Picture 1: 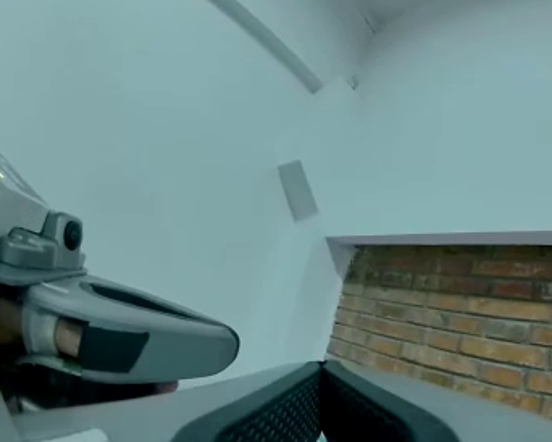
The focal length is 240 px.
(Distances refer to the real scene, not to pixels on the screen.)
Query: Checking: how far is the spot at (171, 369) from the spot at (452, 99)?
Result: 1.042 m.
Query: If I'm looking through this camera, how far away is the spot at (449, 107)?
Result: 0.693 m.
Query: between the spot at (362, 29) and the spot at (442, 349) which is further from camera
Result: The spot at (362, 29).
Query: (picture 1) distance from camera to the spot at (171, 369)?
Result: 0.105 m.
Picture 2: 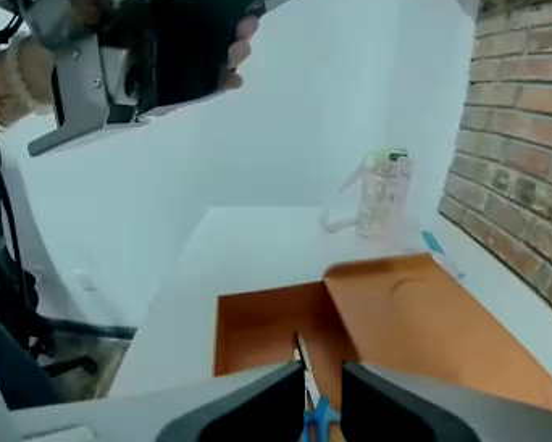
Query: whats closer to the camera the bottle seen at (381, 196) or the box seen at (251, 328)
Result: The box.
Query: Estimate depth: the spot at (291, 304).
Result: 0.252 m.
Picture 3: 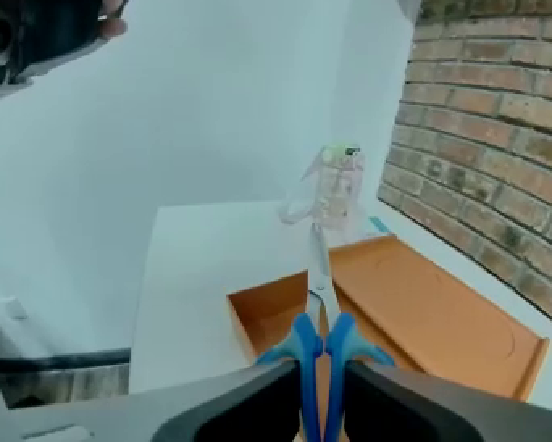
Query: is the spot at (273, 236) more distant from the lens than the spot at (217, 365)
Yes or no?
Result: Yes.
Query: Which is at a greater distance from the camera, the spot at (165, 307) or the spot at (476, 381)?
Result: The spot at (165, 307).
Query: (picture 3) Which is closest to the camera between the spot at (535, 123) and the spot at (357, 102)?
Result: The spot at (535, 123).
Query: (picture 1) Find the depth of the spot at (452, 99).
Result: 0.694 m.
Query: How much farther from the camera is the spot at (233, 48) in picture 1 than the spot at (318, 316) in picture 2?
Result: 0.677 m.
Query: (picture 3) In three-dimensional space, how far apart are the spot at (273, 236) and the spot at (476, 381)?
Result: 0.384 m.
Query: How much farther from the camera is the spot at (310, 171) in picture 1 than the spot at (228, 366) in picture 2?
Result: 0.685 m.
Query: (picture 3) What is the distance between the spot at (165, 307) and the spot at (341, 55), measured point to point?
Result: 0.640 m.
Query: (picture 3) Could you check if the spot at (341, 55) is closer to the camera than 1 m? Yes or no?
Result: Yes.
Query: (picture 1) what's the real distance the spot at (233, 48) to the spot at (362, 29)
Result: 1.006 m.
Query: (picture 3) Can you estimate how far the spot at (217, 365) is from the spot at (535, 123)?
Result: 0.609 m.
